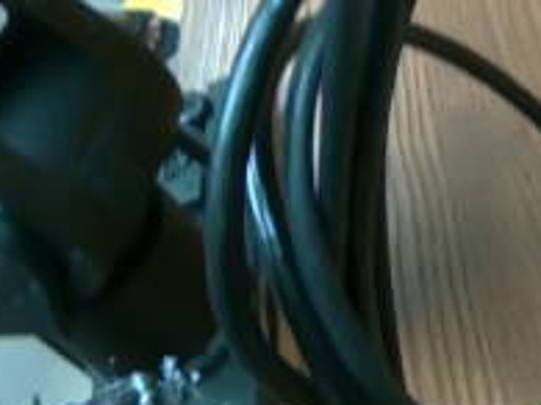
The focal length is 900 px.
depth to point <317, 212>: 11 centimeters
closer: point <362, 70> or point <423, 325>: point <362, 70>
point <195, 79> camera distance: 53 centimeters
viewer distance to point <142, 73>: 29 centimeters
